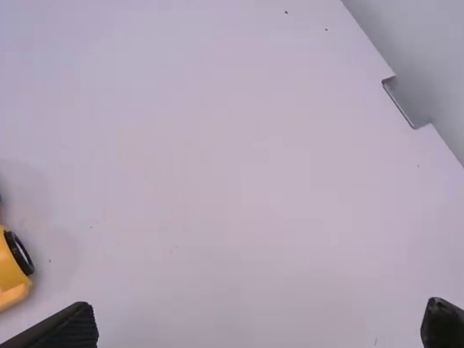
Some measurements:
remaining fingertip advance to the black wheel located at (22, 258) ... 8 cm
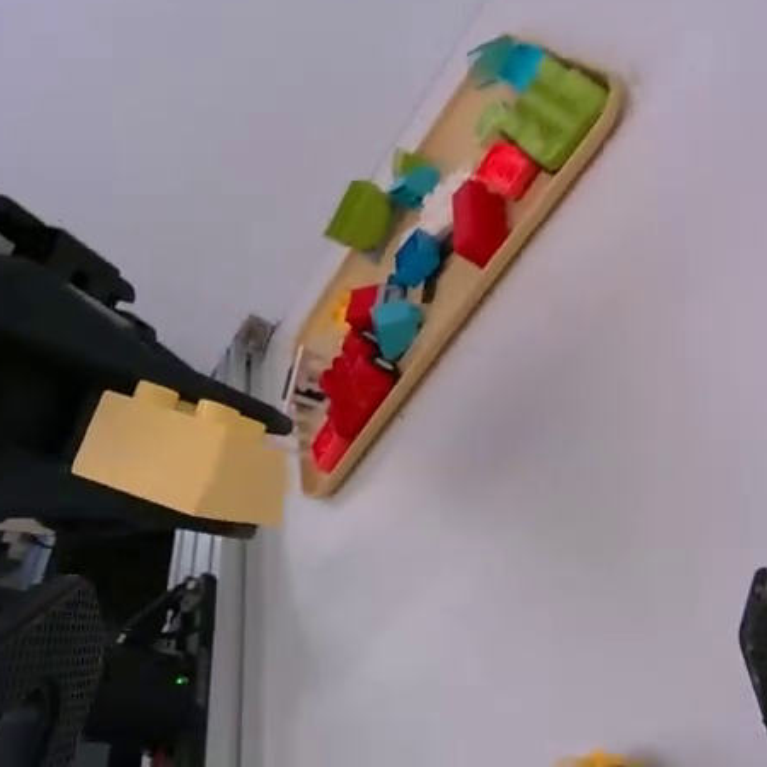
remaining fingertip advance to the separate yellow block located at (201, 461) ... 5 cm
